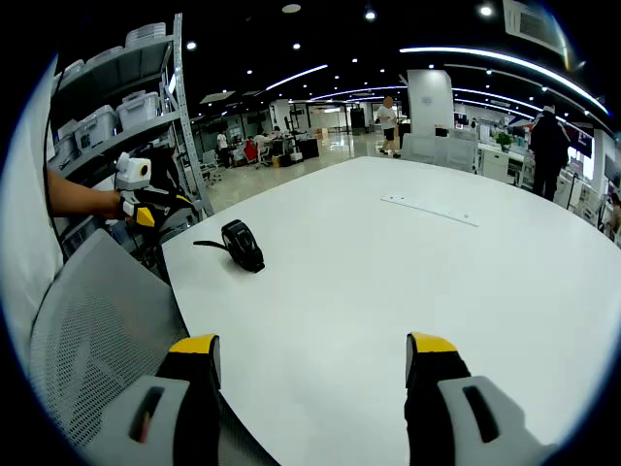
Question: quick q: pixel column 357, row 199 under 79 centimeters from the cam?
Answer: Yes.

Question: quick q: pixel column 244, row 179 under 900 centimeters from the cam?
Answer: Yes.

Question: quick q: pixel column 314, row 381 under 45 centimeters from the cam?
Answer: Yes.

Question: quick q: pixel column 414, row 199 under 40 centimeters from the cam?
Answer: No.

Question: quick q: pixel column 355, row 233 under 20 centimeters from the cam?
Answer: No.

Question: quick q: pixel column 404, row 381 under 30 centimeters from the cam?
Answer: Yes.

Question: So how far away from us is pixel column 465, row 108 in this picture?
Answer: 384.0 centimeters.

